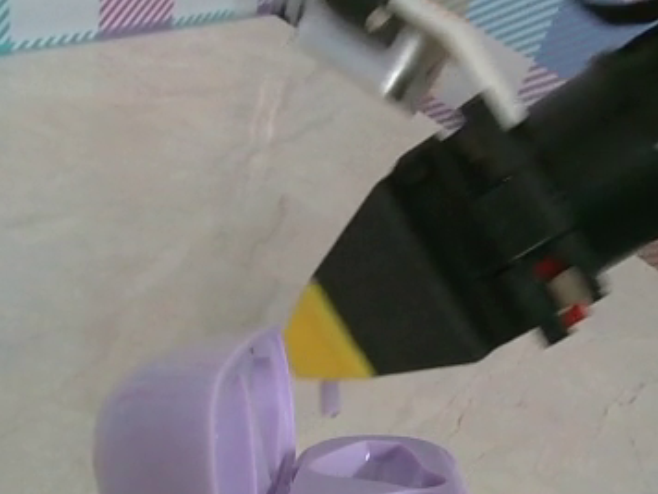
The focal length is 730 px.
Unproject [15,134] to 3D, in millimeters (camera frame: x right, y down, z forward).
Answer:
(-219, -78, 529)

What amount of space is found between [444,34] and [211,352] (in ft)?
0.551

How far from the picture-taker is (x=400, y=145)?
0.675 m

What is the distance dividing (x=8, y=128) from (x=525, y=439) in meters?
0.413

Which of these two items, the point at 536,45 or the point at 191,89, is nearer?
the point at 191,89

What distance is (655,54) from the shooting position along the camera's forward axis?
20.1 centimetres

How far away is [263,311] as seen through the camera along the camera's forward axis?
0.456 meters

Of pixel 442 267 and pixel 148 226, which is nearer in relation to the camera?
pixel 442 267

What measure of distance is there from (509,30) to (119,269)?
48.0 centimetres

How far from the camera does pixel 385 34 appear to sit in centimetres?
22.4

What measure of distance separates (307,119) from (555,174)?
0.478 metres

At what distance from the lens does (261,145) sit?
60.7 cm

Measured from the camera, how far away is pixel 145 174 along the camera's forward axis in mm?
534

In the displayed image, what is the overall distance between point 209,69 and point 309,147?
0.436 feet

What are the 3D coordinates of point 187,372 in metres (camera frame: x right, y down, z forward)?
(-0.013, 0.012, 0.066)

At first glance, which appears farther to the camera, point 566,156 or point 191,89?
point 191,89

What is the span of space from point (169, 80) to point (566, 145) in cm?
50.5

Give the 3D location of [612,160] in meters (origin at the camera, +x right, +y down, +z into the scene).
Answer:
(0.078, -0.024, 0.198)

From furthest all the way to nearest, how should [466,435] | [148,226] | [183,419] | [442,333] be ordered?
[148,226] → [466,435] → [442,333] → [183,419]

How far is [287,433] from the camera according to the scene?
0.089 meters

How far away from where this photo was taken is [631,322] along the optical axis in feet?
1.829

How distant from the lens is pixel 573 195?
7.92 inches

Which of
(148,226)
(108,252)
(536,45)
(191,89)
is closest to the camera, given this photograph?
(108,252)
